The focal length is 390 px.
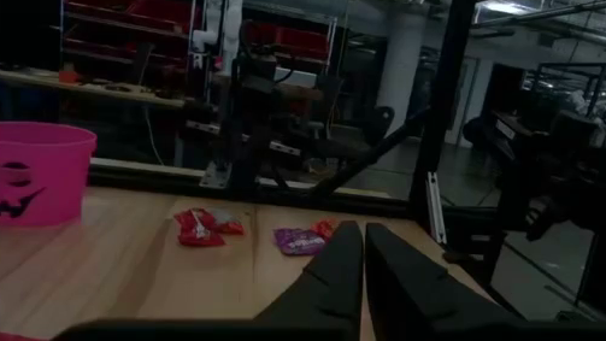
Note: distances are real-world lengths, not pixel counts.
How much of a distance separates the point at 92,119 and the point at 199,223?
3.313m

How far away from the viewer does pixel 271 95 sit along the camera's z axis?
58.3cm

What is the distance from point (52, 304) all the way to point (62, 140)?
0.311m

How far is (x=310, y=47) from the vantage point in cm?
475.7

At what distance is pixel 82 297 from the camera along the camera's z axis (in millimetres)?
413

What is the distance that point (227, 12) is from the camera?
264.7 centimetres

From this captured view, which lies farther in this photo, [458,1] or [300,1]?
[300,1]

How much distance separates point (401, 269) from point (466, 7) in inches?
29.95

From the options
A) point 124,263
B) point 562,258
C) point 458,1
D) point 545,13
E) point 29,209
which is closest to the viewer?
point 124,263

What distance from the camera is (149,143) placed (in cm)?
350.7

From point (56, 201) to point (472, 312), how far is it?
616 millimetres

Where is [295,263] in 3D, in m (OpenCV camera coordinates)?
(-0.009, 0.131, 0.550)

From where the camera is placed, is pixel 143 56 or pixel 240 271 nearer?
pixel 240 271

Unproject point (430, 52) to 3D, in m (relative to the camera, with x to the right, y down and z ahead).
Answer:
(1.699, -1.567, 5.074)

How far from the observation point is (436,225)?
2.405ft

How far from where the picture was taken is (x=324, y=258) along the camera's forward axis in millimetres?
82

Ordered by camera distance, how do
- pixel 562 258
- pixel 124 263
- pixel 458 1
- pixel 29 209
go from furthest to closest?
pixel 562 258, pixel 458 1, pixel 29 209, pixel 124 263

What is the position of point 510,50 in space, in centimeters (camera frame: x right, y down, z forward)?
(262.2, -152.5, 474.6)

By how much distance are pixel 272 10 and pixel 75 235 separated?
185.40 inches

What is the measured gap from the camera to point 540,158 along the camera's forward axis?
790mm

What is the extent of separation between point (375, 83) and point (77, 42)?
3.293 metres

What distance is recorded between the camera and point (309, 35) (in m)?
4.741

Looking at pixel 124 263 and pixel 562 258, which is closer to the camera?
pixel 124 263
